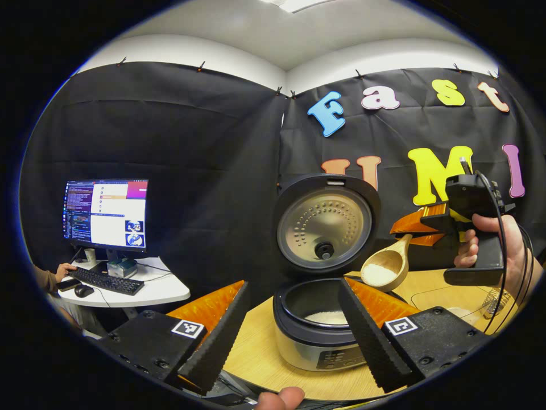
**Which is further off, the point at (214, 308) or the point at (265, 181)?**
The point at (265, 181).

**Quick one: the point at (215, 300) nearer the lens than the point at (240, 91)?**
Yes.

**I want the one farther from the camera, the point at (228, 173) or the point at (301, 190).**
The point at (228, 173).

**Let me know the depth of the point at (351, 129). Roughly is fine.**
32 in.

